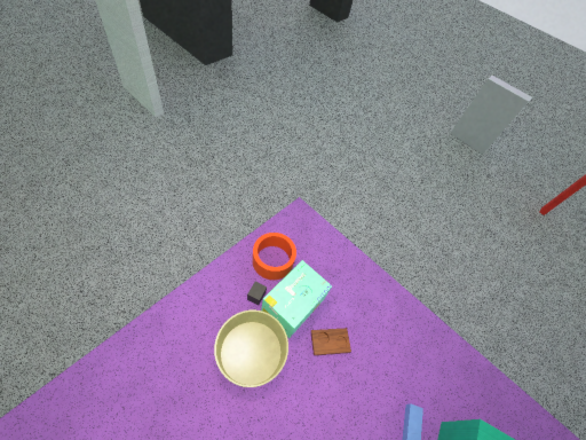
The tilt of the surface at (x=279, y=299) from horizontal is 0°.
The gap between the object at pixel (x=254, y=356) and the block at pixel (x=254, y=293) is 2.9cm.
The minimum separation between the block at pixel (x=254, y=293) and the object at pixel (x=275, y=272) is 2.8cm.
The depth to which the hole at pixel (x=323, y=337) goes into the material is 0.7cm.
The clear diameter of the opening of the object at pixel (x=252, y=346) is 12.8cm.
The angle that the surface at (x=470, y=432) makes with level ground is 90°.
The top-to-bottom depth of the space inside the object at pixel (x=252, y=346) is 4.9cm.
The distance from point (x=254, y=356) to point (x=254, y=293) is 11.9cm.
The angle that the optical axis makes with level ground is 55°.
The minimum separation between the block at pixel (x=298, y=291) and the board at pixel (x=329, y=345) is 2.3cm.
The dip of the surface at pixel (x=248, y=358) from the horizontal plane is 0°.
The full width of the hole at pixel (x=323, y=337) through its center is 2.4cm.
